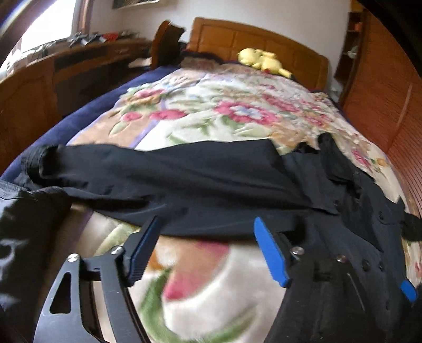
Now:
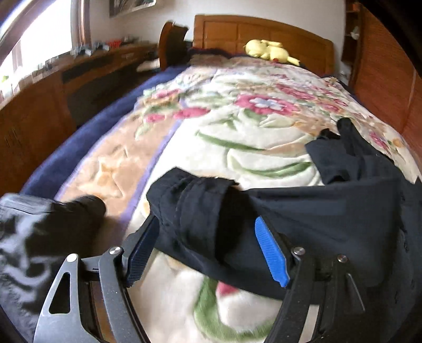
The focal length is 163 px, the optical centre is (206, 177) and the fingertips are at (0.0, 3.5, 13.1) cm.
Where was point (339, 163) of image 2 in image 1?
[313, 177]
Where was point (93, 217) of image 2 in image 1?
[56, 207]
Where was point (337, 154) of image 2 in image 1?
[314, 168]
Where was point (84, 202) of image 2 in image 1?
[50, 193]
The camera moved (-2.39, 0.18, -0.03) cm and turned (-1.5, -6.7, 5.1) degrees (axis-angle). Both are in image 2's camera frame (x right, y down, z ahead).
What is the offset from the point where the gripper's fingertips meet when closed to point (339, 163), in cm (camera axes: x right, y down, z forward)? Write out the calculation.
Match in image 1: (313, 177)
Lens distortion: too large to triangulate
Depth by eye ≈ 18.5 cm
Right of the camera ≈ 20.2 cm
Down from the camera ≈ -2.1 cm
Offset = (right, down, depth) − fingertips = (20.2, -2.1, 18.5) − (0.0, 3.5, 13.1) = (20.2, -5.6, 5.4) cm
Between the fingers? no
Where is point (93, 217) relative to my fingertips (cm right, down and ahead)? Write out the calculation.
Match in image 1: (56, 207)
Lens distortion: too large to triangulate
Depth by eye ≈ 14.2 cm
Right of the camera ≈ -12.2 cm
Down from the camera ≈ 4.3 cm
Offset = (right, down, depth) − fingertips = (-12.2, 4.3, 14.2) − (0.0, 3.5, 13.1) = (-12.2, 0.8, 1.1) cm
Between the fingers? no
